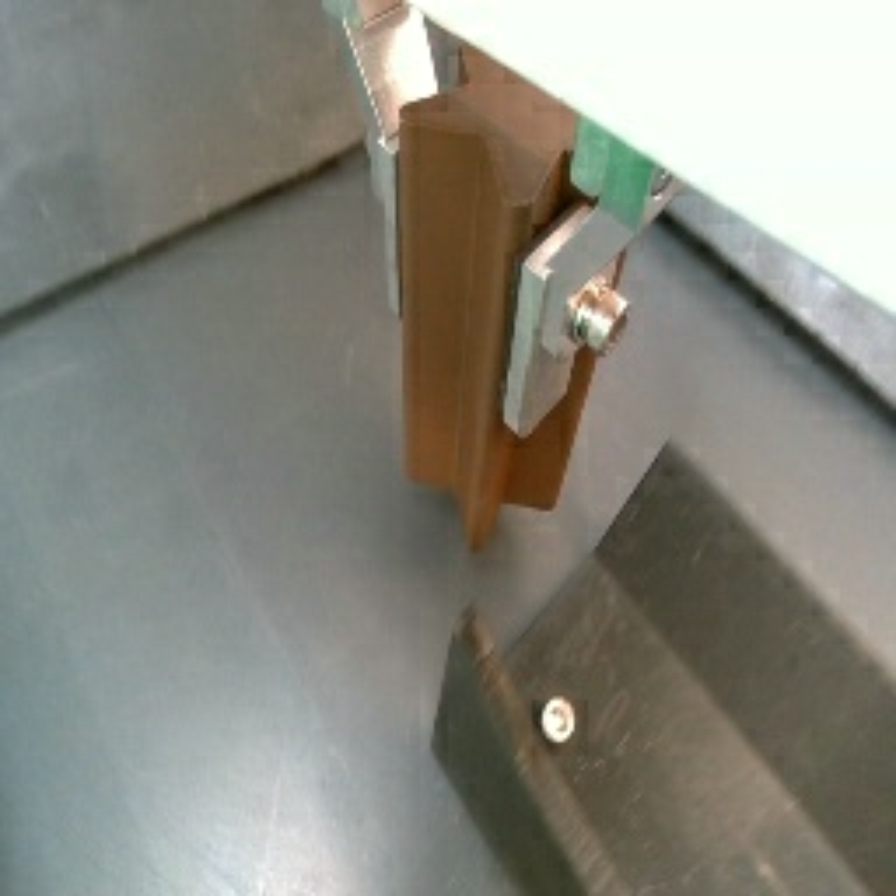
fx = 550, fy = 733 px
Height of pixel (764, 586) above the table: 3.2 centimeters
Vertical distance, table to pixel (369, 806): 0.0 centimeters
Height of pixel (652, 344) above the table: 0.0 centimeters
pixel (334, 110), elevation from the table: 1.8 centimeters
